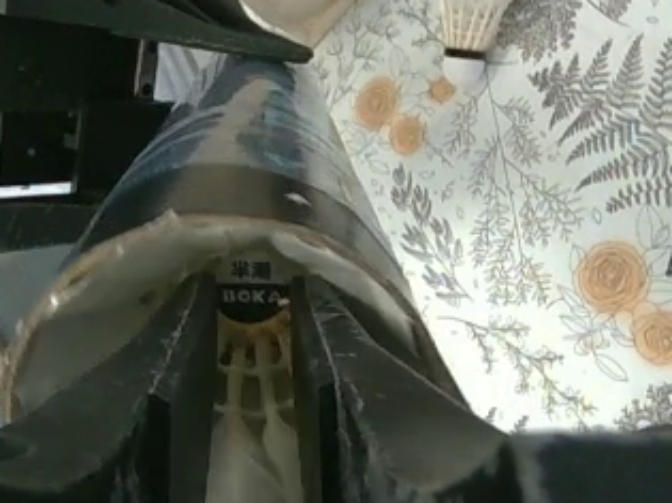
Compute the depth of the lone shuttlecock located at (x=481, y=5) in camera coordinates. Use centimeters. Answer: 51.6
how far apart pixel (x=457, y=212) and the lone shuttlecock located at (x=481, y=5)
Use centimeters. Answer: 13.1
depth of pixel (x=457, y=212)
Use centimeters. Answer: 54.7
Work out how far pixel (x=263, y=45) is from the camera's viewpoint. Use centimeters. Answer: 32.1
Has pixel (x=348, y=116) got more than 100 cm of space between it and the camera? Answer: No.
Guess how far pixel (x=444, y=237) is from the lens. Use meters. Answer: 0.550
